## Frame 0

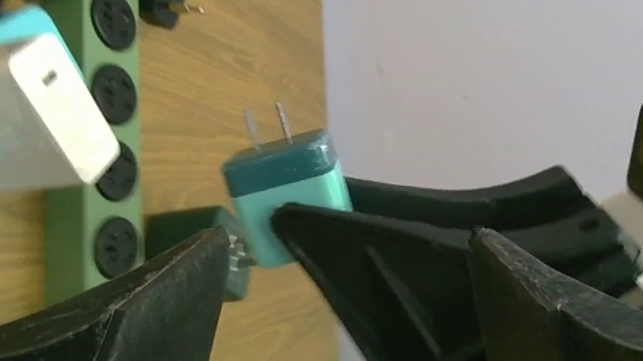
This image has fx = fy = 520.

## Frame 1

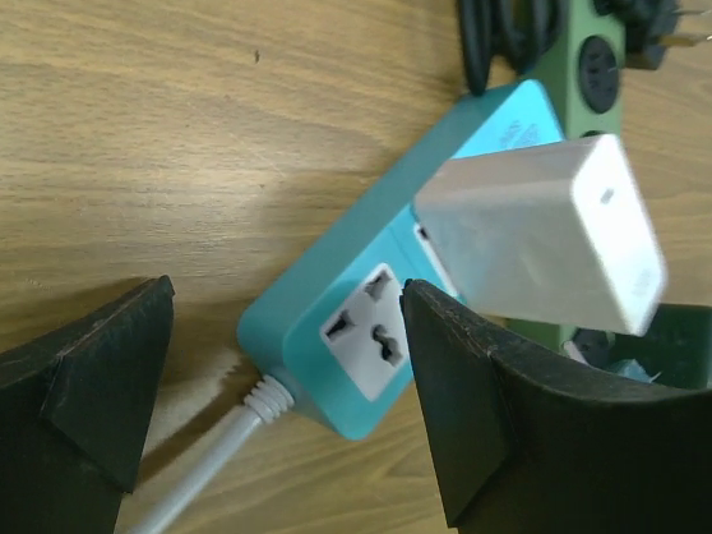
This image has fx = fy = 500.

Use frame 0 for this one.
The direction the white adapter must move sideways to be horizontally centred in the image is right.
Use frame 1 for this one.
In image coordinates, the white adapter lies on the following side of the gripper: right.
